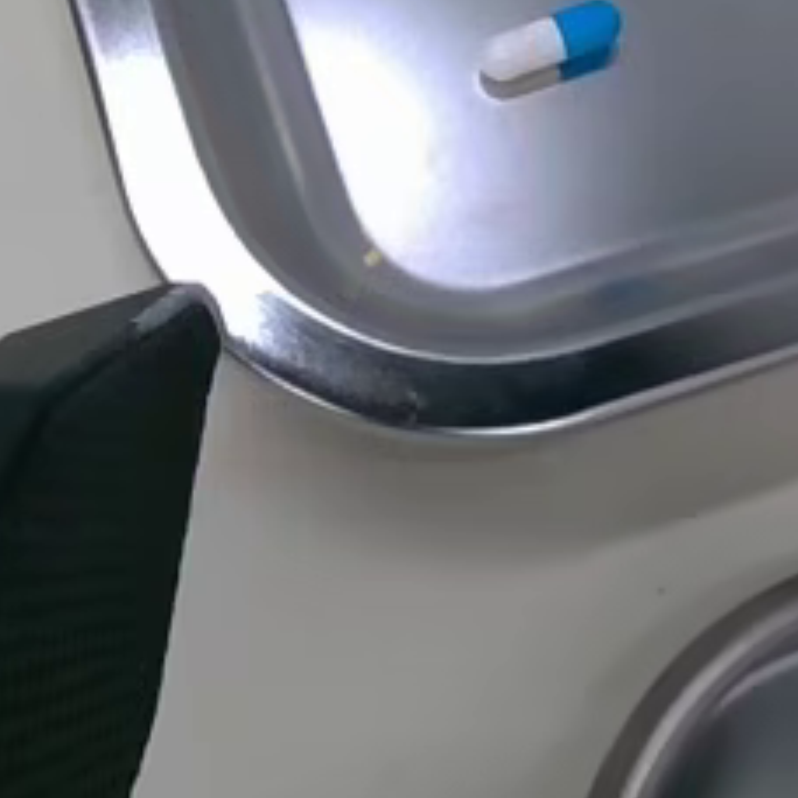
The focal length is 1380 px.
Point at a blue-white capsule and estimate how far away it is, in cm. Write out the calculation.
Position in the image: (565, 43)
Edge pixels: (481, 57), (621, 26)
Apparent span = √((621 - 481)² + (57 - 26)²) = 143 px
Physical span ≈ 2.2 cm
Depth = focal length × physical span / apparent span = 1380 × 2.2 / 143 = 21.2 cm
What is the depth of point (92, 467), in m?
0.08
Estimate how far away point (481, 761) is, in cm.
16.7
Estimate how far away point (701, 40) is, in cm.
21.9
